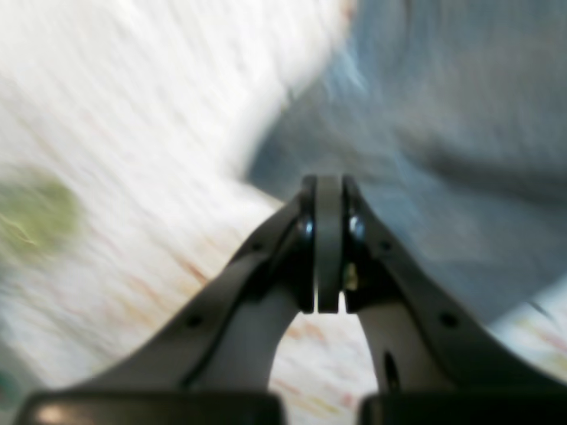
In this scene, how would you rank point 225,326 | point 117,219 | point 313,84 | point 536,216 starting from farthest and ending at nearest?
point 117,219, point 313,84, point 536,216, point 225,326

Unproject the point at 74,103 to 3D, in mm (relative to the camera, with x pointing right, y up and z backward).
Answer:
(-195, 103, -330)

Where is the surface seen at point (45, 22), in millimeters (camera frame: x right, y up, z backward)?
(-224, 182, -335)

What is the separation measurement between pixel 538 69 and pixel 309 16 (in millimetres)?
156

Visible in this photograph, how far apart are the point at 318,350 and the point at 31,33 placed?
1.327 feet

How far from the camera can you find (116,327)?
1.105 feet

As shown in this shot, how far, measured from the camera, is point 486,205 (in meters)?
0.198

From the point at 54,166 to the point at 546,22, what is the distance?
0.429 metres

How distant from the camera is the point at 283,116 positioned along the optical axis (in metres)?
0.244

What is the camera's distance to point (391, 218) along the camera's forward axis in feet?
0.727

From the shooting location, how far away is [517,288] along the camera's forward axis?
192mm

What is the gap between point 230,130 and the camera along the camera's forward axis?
0.860 feet

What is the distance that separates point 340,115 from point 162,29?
0.168 meters

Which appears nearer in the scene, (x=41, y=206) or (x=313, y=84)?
(x=313, y=84)

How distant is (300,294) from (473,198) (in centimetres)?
16.1

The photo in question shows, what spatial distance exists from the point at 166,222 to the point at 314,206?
22.3 cm

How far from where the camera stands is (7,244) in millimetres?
400

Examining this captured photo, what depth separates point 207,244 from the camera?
0.280 m

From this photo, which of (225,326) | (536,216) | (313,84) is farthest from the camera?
(313,84)

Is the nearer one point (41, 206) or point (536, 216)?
point (536, 216)

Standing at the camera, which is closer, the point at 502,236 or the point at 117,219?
the point at 502,236

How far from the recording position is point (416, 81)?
207 millimetres

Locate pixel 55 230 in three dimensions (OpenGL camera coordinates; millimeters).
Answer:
(-234, -19, -364)
